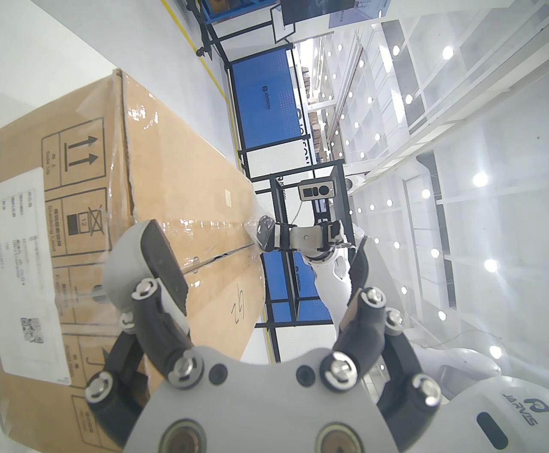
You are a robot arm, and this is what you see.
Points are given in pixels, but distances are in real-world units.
Q: The spot at pixel [198, 304] and the spot at pixel [323, 188]: distance?
A: 11.6 inches
Q: Work out whether the spot at pixel [470, 192] or the spot at pixel [58, 54] is the more distant one.
A: The spot at pixel [470, 192]
Q: Which is closest to the camera between the spot at pixel [211, 300] and the spot at pixel [218, 16]?
A: The spot at pixel [211, 300]
Q: Tell me: the spot at pixel [323, 188] or the spot at pixel [198, 304], which is nearer the camera?
A: The spot at pixel [198, 304]
Q: Estimate the camera's range to the spot at pixel [117, 16].
A: 43.6 inches
Q: How far is the spot at pixel [211, 300] located from the spot at pixel [58, 54]?
A: 13.0 inches
